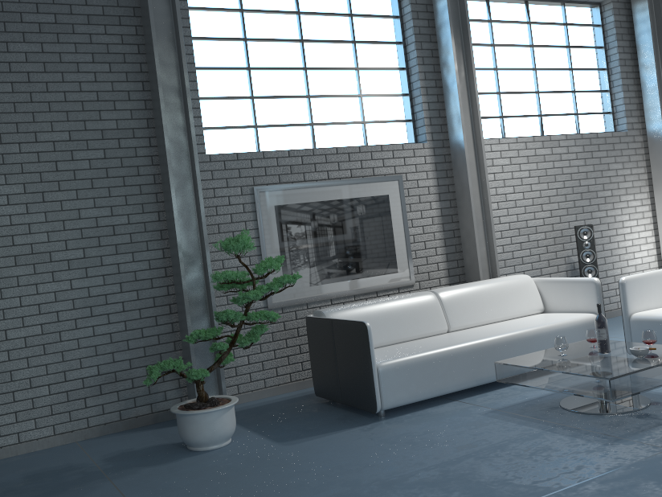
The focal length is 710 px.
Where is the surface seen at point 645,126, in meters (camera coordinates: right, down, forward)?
(3.58, -1.39, 8.26)

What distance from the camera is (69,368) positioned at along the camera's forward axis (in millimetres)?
5054

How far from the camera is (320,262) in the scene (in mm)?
6088

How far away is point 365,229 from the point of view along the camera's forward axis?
20.7 feet

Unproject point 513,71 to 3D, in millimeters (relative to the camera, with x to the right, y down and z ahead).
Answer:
(1921, -1858, 7573)

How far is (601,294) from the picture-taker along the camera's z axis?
5.77 meters

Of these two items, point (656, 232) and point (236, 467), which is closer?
point (236, 467)

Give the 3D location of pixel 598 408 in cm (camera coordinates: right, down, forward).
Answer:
(163, 97, 442)

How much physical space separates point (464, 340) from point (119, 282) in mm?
2570

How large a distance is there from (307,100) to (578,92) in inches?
135

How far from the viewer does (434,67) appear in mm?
6803

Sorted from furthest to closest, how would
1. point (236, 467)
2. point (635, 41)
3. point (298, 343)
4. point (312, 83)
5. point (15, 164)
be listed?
point (635, 41) > point (312, 83) > point (298, 343) > point (15, 164) > point (236, 467)

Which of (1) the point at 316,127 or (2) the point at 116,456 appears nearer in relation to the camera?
(2) the point at 116,456

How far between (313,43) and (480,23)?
2003 mm

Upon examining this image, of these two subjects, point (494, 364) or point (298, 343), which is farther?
point (298, 343)

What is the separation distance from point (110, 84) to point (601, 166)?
5.29 metres

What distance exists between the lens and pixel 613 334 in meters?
6.87

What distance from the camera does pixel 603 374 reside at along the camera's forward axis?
13.3 ft

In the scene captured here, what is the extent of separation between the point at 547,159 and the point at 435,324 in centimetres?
276

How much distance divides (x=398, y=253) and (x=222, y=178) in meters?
1.80

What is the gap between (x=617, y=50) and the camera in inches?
319

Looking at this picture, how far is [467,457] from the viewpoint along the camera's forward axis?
3.81 metres

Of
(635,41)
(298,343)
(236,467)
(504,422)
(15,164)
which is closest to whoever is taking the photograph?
(236,467)
